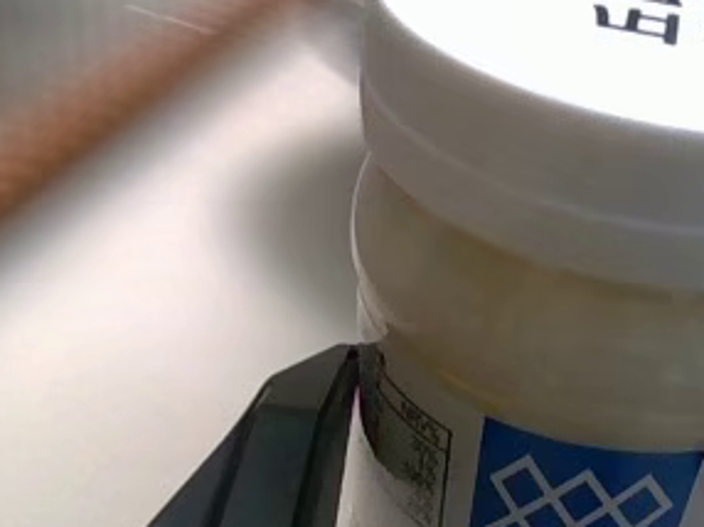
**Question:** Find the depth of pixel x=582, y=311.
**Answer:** Approximately 0.078 meters.

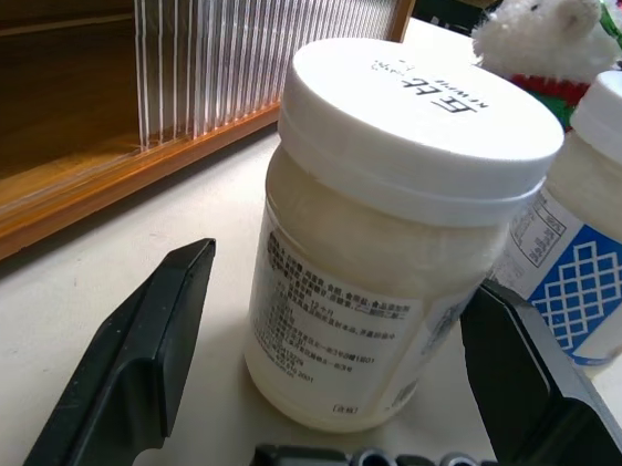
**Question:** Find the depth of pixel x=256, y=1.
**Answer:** Approximately 0.185 meters.

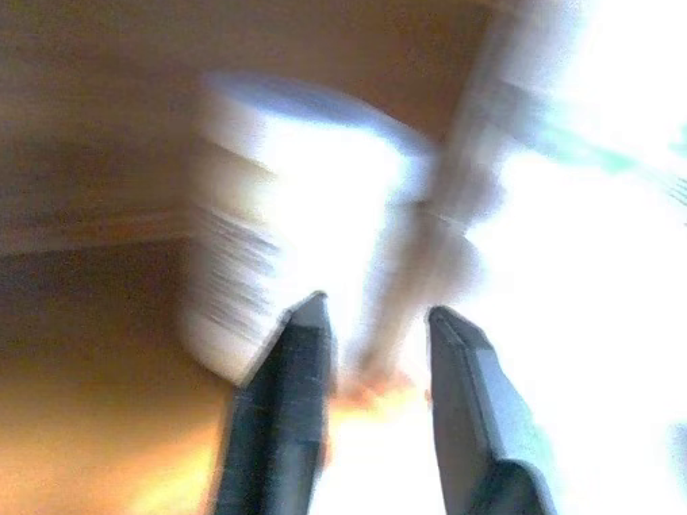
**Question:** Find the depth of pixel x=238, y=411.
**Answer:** Approximately 0.080 meters.

